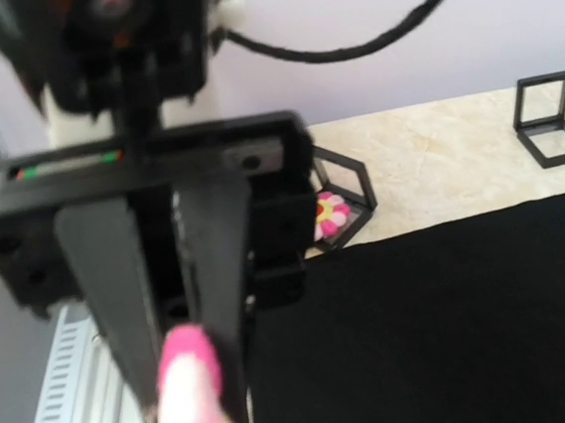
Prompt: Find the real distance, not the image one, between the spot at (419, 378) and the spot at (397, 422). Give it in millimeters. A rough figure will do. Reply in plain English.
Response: About 40 millimetres.

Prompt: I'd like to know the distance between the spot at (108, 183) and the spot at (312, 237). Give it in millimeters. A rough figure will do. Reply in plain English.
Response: Looks like 70 millimetres.

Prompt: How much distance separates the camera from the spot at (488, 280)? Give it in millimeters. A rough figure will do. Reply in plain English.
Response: The camera is 431 millimetres from the spot at (488, 280).

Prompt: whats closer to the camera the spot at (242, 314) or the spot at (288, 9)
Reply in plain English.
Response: The spot at (242, 314) is closest.

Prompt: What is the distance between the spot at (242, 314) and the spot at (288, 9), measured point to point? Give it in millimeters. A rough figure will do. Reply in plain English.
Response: About 573 millimetres.

